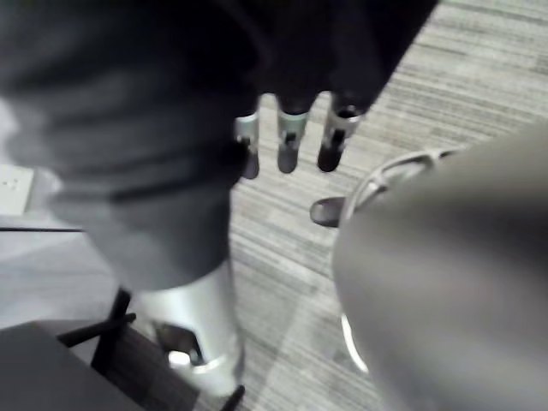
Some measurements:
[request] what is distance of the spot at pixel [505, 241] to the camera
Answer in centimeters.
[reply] Looks like 9.0 centimeters.
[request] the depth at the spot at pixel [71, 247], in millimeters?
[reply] Maybe 540 millimeters.
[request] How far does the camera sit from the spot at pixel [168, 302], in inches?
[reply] It's 2.5 inches away.
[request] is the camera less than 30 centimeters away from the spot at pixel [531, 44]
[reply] no
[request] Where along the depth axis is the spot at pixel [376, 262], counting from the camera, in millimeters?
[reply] Approximately 86 millimeters.
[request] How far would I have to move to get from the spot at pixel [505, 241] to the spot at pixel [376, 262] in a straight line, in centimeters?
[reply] approx 4.9 centimeters
